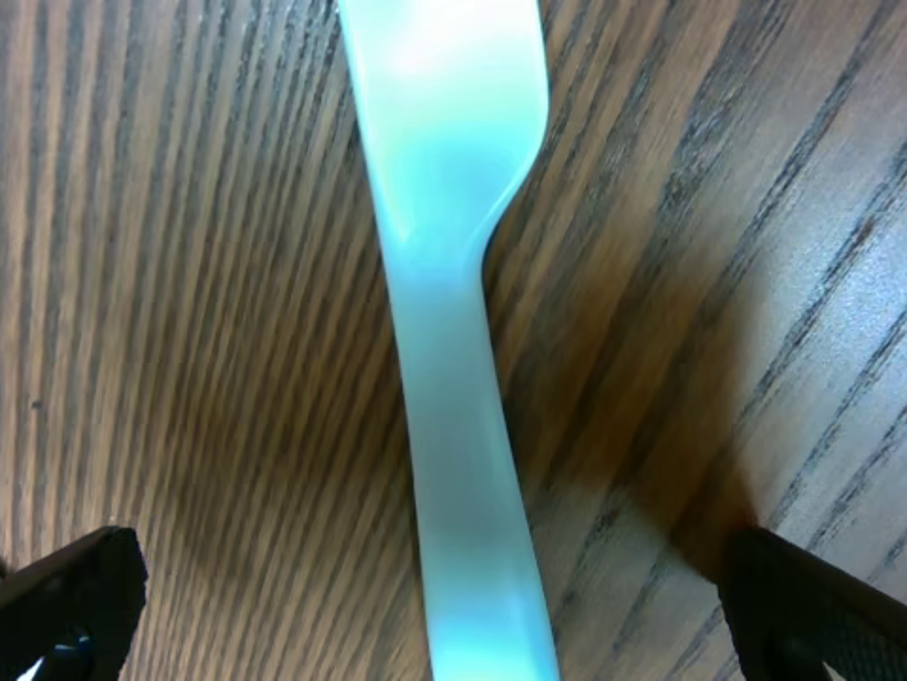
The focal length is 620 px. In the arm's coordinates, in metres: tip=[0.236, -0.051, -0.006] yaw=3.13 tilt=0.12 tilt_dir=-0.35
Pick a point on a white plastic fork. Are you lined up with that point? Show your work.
White plastic fork: at (448, 63)
Spot straight below the gripper: (424, 551)
Gap right in the picture: about 0.002 m
Gap up in the picture: about 0.070 m
Picture right, in the arm's axes = (cos(yaw), sin(yaw)) = (cos(3.13), sin(3.13)) = (-1.000, 0.012)
Picture up, in the arm's axes = (-sin(yaw), cos(yaw)) = (-0.012, -1.000)
Move = gap right * picture right + gap up * picture up = 0.002 * (-1.000, 0.012) + 0.070 * (-0.012, -1.000) = (-0.003, -0.070) m
New position = tip + move = (0.236, -0.051) + (-0.003, -0.070) = (0.233, -0.121) m
Distance to move = sqrt((-0.003)^2 + (-0.070)^2) = 0.070 m
Lined up (within 0.02 m)? 0.070 >= 0.02, so no
